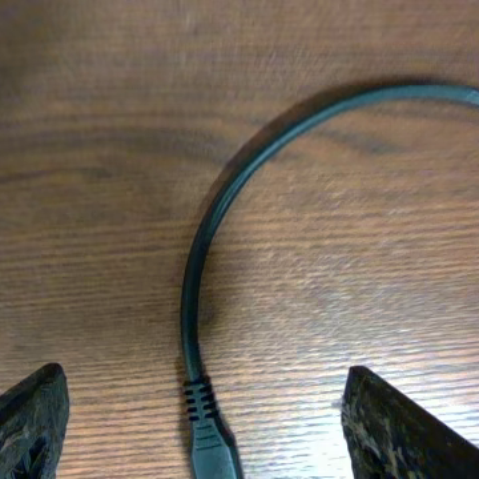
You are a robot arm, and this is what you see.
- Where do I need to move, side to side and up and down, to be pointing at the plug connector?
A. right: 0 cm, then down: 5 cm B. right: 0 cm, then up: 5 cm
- A
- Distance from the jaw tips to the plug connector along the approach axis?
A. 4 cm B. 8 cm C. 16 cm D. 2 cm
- D
